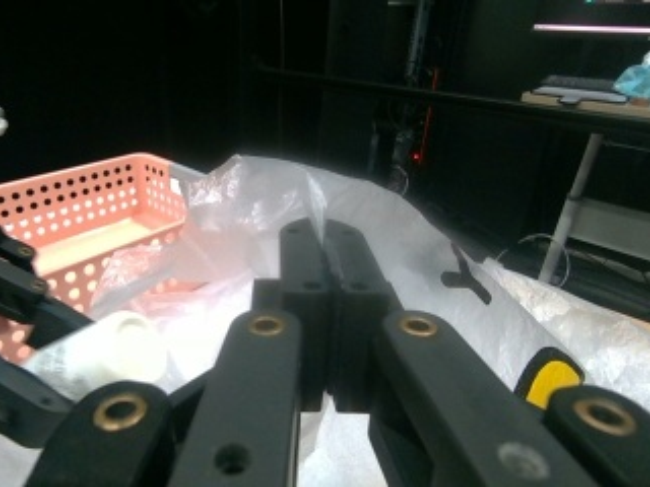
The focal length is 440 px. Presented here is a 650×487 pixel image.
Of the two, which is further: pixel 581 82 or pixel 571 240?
pixel 571 240

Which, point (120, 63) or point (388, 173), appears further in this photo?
point (388, 173)

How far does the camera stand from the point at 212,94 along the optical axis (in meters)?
1.427

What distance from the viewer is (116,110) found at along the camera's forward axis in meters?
1.209

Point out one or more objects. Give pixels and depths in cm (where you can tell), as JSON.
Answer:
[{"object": "white bottle", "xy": [122, 345], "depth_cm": 15.1}, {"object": "basket", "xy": [84, 197], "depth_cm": 49.7}, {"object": "bag film", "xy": [258, 193]}]

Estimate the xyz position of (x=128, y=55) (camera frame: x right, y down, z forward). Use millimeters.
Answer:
(-553, -531, 1191)

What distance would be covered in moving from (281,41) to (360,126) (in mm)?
468

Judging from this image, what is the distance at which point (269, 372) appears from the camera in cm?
6.1

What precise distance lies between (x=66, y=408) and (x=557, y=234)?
1.682 metres

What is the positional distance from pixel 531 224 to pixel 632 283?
1.475 ft

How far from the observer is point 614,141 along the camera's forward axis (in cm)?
146.9

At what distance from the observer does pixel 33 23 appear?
3.137 ft

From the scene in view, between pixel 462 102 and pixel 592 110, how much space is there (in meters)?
0.254

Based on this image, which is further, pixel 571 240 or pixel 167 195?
pixel 571 240

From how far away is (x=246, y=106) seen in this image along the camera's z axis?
1.411 m

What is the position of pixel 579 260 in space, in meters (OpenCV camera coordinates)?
(1.045, 0.071, 1.926)

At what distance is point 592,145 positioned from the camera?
56.82 inches

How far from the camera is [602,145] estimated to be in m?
1.476
